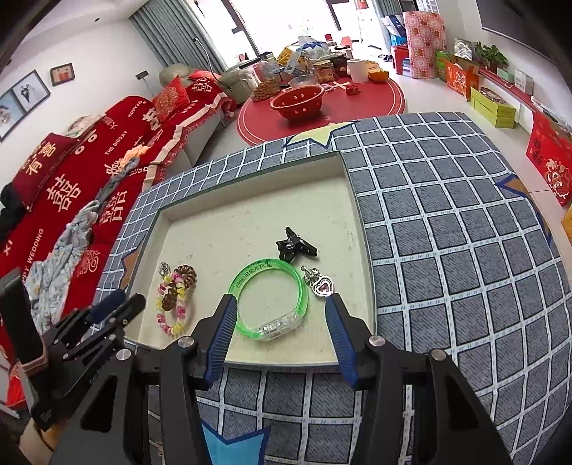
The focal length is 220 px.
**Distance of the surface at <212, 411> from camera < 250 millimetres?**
yes

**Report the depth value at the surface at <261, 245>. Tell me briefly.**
Maybe 235 millimetres.

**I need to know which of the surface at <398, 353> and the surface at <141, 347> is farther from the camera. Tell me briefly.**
It's the surface at <141, 347>.

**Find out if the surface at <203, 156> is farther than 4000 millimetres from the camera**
no

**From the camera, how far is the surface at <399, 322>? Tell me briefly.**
The camera is 144 millimetres from the surface at <399, 322>.

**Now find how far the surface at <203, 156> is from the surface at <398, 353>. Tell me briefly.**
The distance is about 2007 millimetres.

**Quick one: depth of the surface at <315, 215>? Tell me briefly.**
Looks like 231 millimetres.

